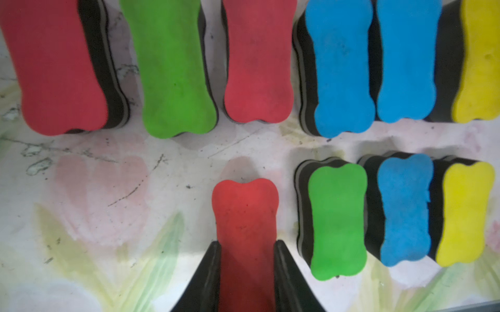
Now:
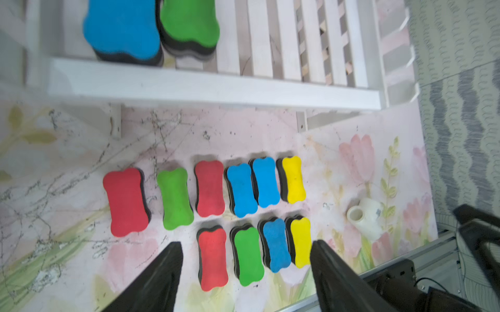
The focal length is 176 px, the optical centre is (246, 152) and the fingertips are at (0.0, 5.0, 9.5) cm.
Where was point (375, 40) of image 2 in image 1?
out of view
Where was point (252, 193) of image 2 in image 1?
[365, 78]
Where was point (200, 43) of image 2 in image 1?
out of view
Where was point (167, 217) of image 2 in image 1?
[151, 107]
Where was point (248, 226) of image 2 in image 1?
[339, 161]
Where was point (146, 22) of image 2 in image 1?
out of view
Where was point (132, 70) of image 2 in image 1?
out of view
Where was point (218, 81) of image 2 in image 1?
out of view
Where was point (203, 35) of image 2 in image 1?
out of view
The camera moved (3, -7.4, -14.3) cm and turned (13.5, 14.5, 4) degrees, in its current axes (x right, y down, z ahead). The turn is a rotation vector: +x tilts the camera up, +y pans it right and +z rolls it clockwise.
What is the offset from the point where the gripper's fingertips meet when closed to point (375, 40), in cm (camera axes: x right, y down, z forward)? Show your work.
Same point in image 1: out of view, so can't triangulate
Estimated depth ≈ 19.1 cm
Right of the camera ≈ 14.0 cm
Down from the camera ≈ -11.4 cm
From the fingertips = (right, down, depth) − fingertips = (14.0, -11.4, 19.1) − (0.0, 5.0, 9.5) = (14.0, -16.4, 9.6) cm
Between the fingers? no
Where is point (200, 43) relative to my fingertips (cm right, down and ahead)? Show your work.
Same point in image 1: out of view, so can't triangulate
Estimated depth ≈ 11.6 cm
Right of the camera ≈ -3.1 cm
Down from the camera ≈ -6.7 cm
From the fingertips = (right, down, depth) − fingertips = (-3.1, -6.7, 11.6) − (0.0, 5.0, 9.5) = (-3.1, -11.7, 2.1) cm
Between the fingers? no
